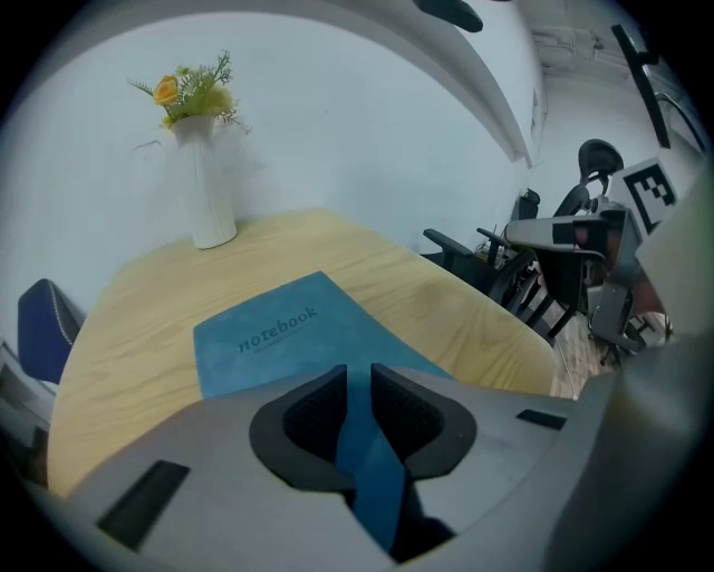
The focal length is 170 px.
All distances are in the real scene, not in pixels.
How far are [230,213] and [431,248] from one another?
3.212 feet

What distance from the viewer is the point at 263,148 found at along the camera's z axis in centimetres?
32.4

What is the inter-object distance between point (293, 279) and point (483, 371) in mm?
227

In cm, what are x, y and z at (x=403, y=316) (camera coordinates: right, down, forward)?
(4.8, 3.5, 16.8)

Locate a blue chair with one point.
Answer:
(44, 325)

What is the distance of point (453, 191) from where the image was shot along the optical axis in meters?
0.830

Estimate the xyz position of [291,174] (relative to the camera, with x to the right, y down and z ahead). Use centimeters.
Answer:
(-17.9, -29.9, 40.2)

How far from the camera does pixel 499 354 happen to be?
0.130 m

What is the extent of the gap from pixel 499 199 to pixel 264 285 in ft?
6.633

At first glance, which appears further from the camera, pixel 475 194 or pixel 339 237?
pixel 475 194

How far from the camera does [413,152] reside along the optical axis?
56.9cm

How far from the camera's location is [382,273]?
228 millimetres

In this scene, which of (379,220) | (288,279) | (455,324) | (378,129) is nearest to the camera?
(455,324)

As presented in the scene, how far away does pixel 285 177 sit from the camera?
1.295 feet

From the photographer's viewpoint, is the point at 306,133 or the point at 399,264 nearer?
the point at 399,264

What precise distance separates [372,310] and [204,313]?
188mm

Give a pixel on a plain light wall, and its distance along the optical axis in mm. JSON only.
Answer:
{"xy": [367, 134], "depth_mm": 443}

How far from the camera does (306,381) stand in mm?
80

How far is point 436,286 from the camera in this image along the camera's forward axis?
21.1cm
